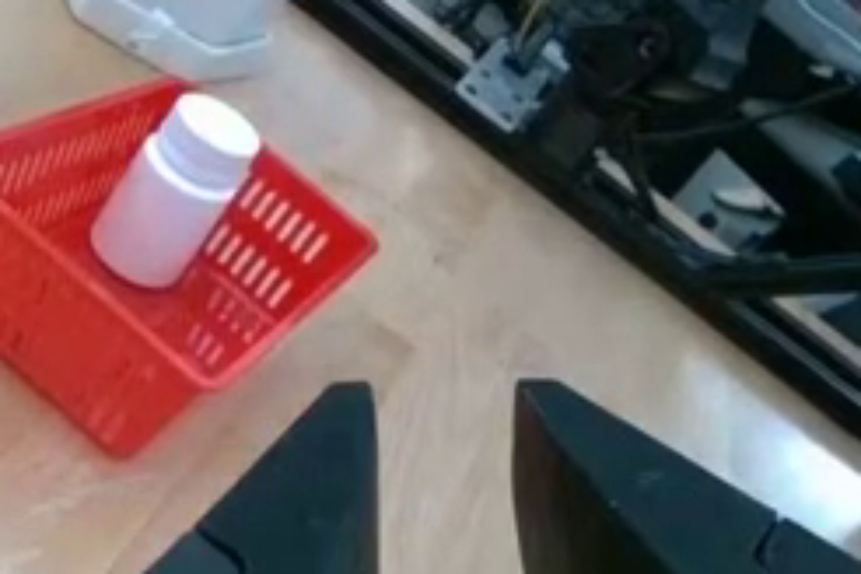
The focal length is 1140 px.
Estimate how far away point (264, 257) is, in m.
0.48
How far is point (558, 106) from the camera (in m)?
0.80
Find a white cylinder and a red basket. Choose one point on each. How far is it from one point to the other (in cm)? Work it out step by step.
White cylinder: at (169, 201), depth ≈ 42.0 cm
Red basket: at (117, 348), depth ≈ 35.3 cm
Gap in the image plane ≈ 4.7 cm
Depth gap = 42.0 − 35.3 = 6.7 cm
Distance = √(gap in the image plane² + depth gap²) = √(4.7² + 6.7²) = 8.2 cm
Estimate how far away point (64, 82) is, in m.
0.54
